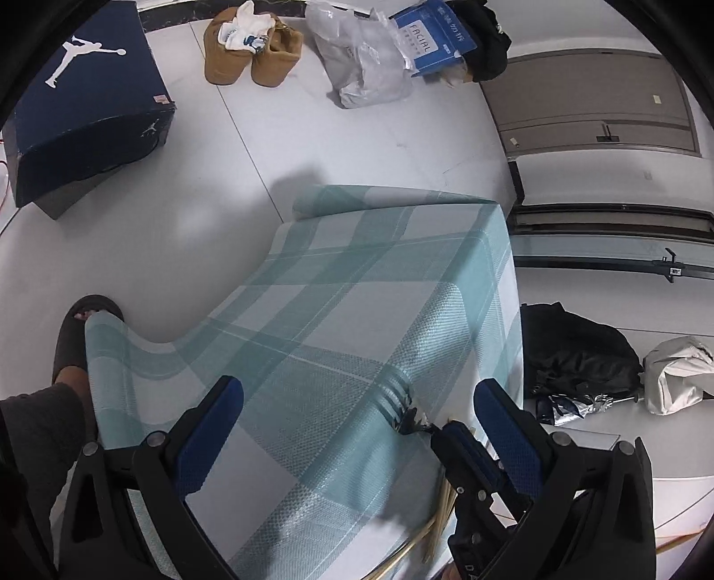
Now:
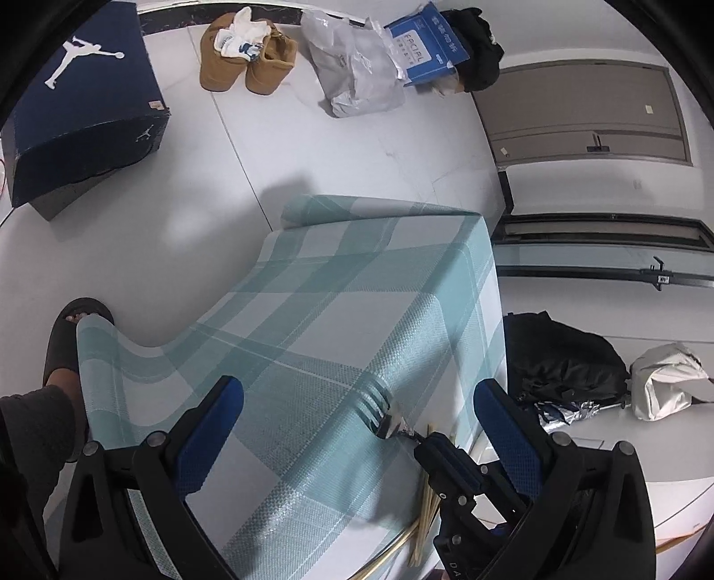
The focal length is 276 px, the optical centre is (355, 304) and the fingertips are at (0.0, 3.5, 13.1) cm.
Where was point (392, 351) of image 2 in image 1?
[414, 343]
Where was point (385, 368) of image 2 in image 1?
[407, 361]
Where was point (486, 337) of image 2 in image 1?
[504, 328]
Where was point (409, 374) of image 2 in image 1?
[431, 367]
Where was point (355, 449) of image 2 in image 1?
[375, 446]
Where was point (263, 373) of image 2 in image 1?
[277, 368]
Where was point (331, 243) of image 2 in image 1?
[345, 234]
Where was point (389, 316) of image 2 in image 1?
[409, 307]
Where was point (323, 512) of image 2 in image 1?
[342, 513]
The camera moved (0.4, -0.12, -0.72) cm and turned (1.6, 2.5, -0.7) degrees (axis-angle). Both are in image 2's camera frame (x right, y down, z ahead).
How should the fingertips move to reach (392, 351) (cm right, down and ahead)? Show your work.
Same point in image 1: (414, 343)
Lens distortion: small
With the camera's turn undone = (414, 343) rotated by (-1.6, -2.5, 0.7) degrees = (401, 351)
Disparity in x = 401 - 392 = 9 px, too small to triangulate
Estimated depth ≈ 14.8 cm
Right of the camera = (x - centre x) × depth / focal length = (392 - 355) × 14.8 / 276 = 2.0 cm
Down from the camera = (y - centre y) × depth / focal length = (351 - 304) × 14.8 / 276 = 2.5 cm
Offset = (right, down, depth) - fingertips = (2.0, 2.5, 14.8) - (0.0, 3.5, 13.1) = (2.0, -1.0, 1.7) cm
Between the fingers? no
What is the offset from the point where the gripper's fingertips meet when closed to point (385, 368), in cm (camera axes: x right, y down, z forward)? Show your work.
Same point in image 1: (407, 361)
Lens distortion: small
With the camera's turn undone = (407, 361) rotated by (-1.6, -2.5, 0.7) degrees = (394, 369)
Disparity in x = 394 - 385 = 9 px, too small to triangulate
Estimated depth ≈ 14.1 cm
Right of the camera = (x - centre x) × depth / focal length = (385 - 355) × 14.1 / 276 = 1.5 cm
Down from the camera = (y - centre y) × depth / focal length = (368 - 304) × 14.1 / 276 = 3.3 cm
Offset = (right, down, depth) - fingertips = (1.5, 3.3, 14.1) - (0.0, 3.5, 13.1) = (1.5, -0.2, 1.0) cm
Between the fingers? maybe
